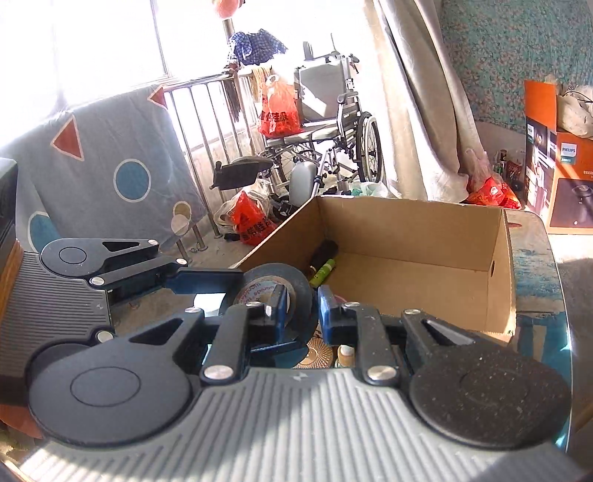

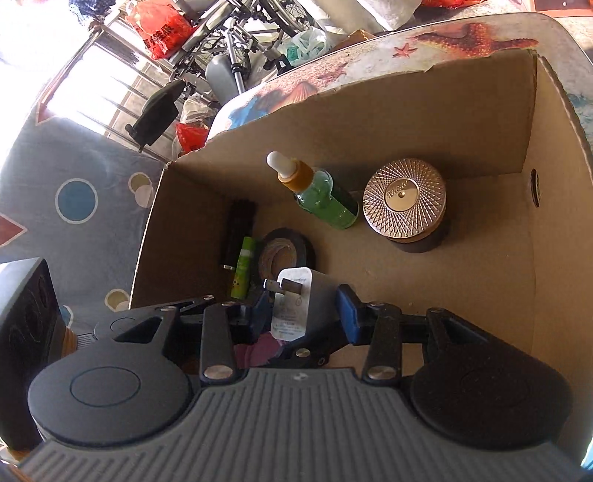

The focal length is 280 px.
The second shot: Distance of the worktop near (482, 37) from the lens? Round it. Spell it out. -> Twenty-one centimetres
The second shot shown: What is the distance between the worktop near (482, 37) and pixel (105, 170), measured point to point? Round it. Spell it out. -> One hundred forty-eight centimetres
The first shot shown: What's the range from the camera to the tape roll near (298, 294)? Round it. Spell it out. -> Fourteen centimetres
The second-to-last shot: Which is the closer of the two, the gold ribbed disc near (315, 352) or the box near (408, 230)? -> The gold ribbed disc
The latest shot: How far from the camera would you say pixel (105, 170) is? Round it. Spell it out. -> One hundred eleven centimetres
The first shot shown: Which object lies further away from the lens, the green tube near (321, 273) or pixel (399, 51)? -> Pixel (399, 51)
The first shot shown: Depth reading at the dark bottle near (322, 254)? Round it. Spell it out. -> Forty-nine centimetres
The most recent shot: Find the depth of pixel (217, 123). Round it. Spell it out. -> Forty-eight centimetres
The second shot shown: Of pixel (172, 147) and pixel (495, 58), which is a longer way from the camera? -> Pixel (172, 147)
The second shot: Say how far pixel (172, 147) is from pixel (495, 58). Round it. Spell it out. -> One hundred sixty-six centimetres
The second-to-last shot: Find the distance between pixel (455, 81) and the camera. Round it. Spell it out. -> One hundred two centimetres
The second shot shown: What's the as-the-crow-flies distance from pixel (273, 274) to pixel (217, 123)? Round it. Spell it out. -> Thirty-four centimetres
